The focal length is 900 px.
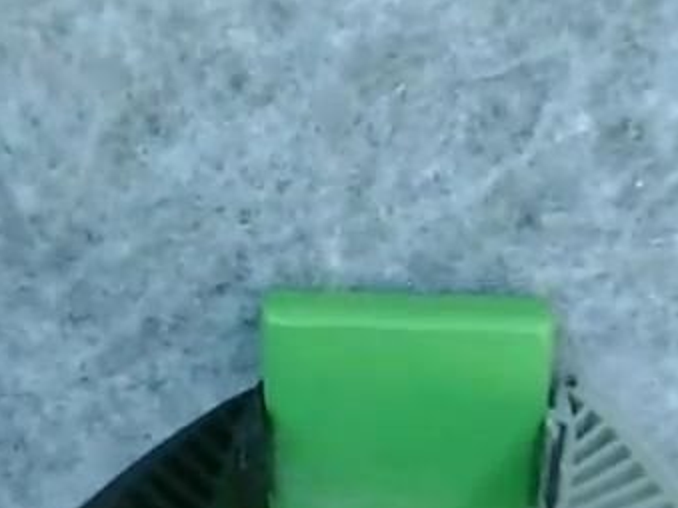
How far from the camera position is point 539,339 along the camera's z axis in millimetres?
118

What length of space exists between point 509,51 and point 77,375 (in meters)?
0.076

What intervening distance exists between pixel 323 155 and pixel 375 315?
22 mm

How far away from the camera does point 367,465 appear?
0.126m

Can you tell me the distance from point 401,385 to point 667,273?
0.039 meters

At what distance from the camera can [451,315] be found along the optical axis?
0.119 metres

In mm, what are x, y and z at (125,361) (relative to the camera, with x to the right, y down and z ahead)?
(-31, 16, 131)

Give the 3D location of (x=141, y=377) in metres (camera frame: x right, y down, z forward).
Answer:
(-0.029, 0.018, 0.132)

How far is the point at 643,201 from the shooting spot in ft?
0.392

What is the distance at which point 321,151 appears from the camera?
11.9 centimetres

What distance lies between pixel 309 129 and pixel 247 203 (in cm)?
1.3

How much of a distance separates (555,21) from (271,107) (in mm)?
37

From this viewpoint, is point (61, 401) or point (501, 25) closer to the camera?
point (501, 25)

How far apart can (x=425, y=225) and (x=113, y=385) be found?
0.052 metres

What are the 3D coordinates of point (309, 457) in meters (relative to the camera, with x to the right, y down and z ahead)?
(-0.004, 0.028, 0.125)

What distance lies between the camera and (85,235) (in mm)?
124

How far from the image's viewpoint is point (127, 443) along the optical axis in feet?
0.447

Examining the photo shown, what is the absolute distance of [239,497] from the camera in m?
0.114

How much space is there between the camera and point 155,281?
126 mm
